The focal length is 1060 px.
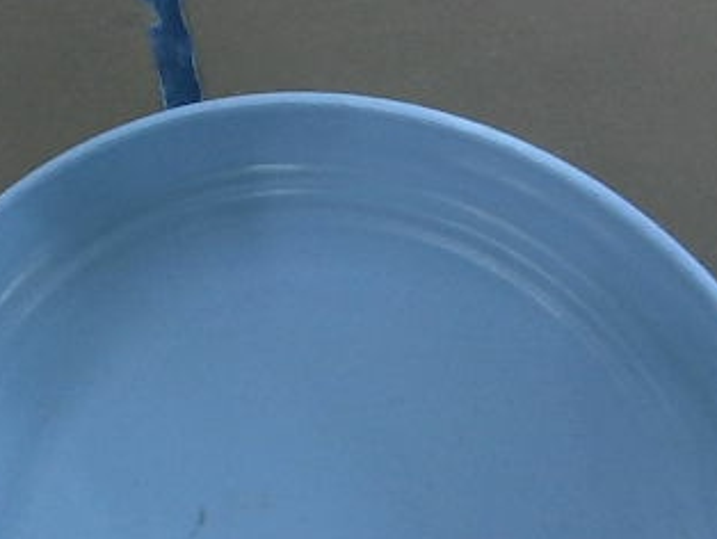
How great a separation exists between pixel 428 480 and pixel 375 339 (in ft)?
0.098

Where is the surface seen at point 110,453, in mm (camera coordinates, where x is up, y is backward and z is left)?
(-40, -225, 54)

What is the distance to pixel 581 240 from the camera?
20.3cm

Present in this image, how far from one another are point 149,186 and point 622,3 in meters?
0.104

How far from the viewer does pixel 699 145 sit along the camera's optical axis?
216 millimetres

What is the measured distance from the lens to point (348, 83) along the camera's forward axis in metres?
0.231

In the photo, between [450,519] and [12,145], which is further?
[12,145]

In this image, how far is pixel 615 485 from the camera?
8.14 inches

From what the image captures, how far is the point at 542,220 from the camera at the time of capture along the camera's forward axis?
0.672ft

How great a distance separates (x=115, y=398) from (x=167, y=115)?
6.3cm

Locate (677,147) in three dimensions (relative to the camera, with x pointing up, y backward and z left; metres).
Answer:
(0.024, -0.217, -0.063)

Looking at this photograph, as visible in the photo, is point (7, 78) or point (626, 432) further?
point (7, 78)

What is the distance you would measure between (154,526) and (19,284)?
60mm

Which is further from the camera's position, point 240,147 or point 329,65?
point 329,65

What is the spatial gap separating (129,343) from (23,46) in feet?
0.260

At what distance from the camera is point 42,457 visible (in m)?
0.227

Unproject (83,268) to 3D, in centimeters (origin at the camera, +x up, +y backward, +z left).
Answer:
(0.0, -22.4, 6.0)

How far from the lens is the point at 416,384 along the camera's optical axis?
216mm

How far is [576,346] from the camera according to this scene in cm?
21.0

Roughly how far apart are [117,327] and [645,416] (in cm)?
10.9

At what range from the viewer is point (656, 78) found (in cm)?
22.0
